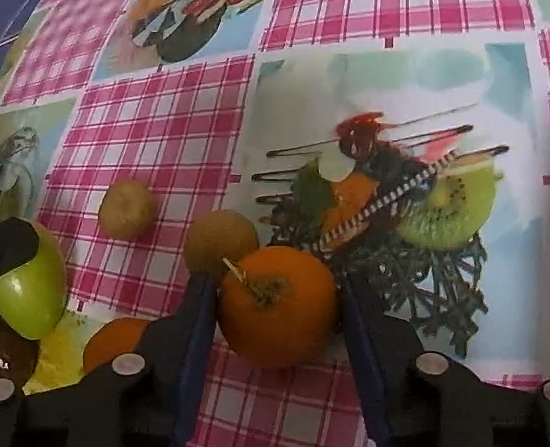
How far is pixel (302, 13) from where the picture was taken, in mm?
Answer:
187 mm.
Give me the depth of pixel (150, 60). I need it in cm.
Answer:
22.3 cm.
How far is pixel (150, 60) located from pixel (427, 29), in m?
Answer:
0.150 m.
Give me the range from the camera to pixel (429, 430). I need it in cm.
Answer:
6.5 cm.
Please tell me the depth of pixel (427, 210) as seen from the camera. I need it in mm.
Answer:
135 mm.
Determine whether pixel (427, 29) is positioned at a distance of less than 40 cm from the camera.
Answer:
Yes.
